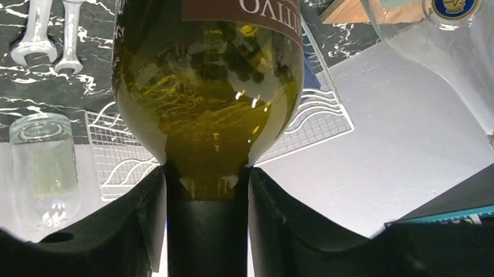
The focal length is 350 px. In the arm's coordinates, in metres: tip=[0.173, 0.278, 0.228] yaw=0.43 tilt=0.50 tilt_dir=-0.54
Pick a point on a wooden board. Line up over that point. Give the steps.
Wooden board: at (344, 12)
Where the gripper would land: above the picture
Gap right in the picture ≈ 0.268 m
Gap up in the picture ≈ -0.288 m
Picture right, in the arm's axes = (cos(yaw), sin(yaw)) = (cos(0.43), sin(0.43)) = (0.909, 0.417)
Picture up, in the arm's axes = (-sin(yaw), cos(yaw)) = (-0.417, 0.909)
Move = gap right × picture right + gap up × picture up = 0.268 × (0.909, 0.417) + (-0.288) × (-0.417, 0.909) = (0.364, -0.150) m
Target = tip + move = (0.173, 0.278) + (0.364, -0.150) = (0.537, 0.128) m
Distance to move = √(0.364² + (-0.150)²) = 0.394 m
Lined up to begin with (within 0.02 m)? 0.394 ≥ 0.02, so no
